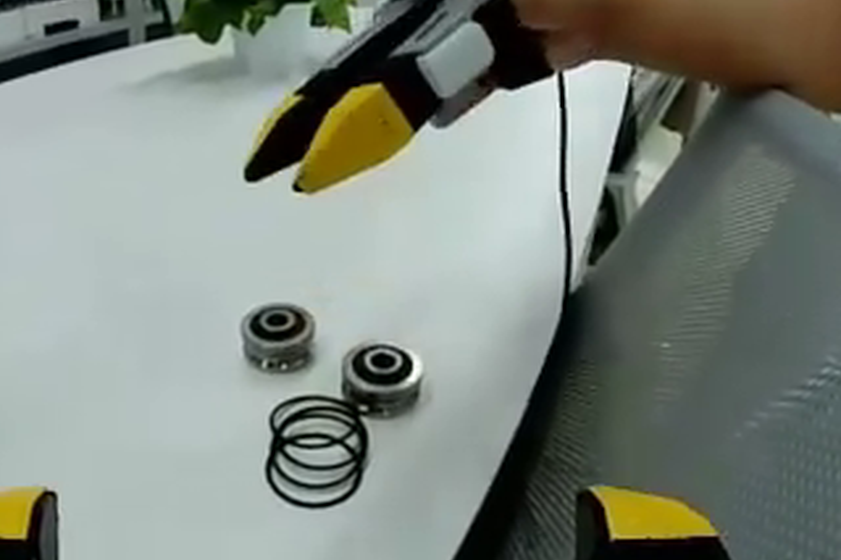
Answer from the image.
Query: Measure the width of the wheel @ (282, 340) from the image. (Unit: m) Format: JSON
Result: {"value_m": 0.038}
